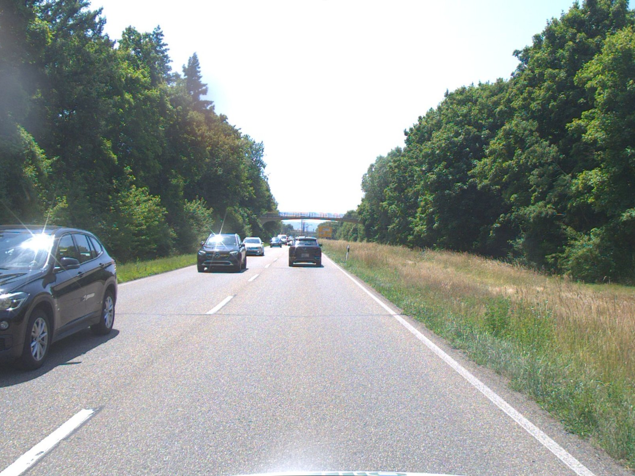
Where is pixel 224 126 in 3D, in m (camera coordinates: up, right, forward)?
(13.04, -11.48, 78.80)

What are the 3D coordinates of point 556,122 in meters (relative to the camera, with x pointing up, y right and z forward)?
(7.15, 15.47, 41.37)

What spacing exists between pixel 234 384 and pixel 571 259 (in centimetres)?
2978

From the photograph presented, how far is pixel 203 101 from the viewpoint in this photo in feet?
261

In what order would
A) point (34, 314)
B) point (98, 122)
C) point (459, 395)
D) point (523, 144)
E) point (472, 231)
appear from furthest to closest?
point (472, 231) > point (523, 144) > point (98, 122) > point (34, 314) > point (459, 395)

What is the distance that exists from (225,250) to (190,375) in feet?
71.0

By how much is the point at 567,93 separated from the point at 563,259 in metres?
9.61

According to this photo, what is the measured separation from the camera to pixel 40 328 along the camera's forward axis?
7.71m

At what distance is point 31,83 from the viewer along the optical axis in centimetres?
3289

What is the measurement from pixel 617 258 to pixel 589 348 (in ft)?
86.4

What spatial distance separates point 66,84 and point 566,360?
29.9 metres

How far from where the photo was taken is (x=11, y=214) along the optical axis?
2172 centimetres

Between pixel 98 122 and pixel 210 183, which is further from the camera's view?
pixel 210 183

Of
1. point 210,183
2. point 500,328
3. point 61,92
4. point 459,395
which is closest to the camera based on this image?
point 459,395

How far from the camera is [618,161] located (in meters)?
31.6

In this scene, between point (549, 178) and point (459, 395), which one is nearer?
point (459, 395)

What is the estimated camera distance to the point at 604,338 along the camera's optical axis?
858cm

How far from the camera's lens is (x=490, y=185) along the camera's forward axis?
165 feet

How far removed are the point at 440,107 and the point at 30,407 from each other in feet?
214

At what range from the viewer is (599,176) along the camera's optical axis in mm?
31685

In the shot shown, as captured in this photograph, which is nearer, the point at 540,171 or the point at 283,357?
the point at 283,357

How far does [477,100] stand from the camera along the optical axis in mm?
52091

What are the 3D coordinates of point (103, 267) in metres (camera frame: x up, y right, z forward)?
(-0.40, -3.11, 9.32)
